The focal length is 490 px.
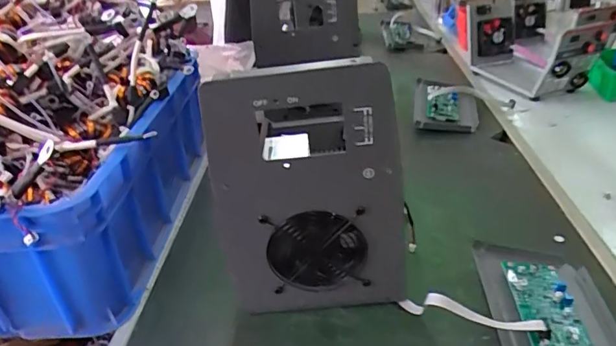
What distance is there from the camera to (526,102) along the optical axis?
1104 mm

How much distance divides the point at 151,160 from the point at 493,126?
651mm

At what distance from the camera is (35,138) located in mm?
650

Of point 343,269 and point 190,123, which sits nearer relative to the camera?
point 343,269

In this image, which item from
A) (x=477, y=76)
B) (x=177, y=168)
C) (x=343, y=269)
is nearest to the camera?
(x=343, y=269)

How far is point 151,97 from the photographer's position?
72.3cm

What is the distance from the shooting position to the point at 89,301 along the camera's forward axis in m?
0.602

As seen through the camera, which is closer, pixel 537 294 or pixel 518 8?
pixel 537 294

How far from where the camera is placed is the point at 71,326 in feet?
1.986

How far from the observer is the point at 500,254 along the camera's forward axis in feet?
2.025

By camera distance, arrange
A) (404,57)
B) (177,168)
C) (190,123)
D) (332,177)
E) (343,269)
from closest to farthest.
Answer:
(332,177) < (343,269) < (177,168) < (190,123) < (404,57)

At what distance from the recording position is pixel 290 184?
1.676 feet

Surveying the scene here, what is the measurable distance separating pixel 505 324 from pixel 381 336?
0.138 metres

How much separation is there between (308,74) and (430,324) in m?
0.324

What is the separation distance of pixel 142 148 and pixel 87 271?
0.684ft

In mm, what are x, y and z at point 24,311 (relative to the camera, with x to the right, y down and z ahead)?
(-343, 168, 594)

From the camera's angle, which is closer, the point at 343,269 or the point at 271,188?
the point at 271,188

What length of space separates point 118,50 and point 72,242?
43.2 cm

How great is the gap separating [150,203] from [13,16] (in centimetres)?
41.2

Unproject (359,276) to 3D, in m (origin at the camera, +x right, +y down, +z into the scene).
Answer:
(0.061, 0.124, 0.581)

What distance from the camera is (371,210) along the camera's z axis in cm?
53.7

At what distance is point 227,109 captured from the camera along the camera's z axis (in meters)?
0.472

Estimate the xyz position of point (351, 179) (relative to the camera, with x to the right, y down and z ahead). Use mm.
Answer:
(45, 7, 506)
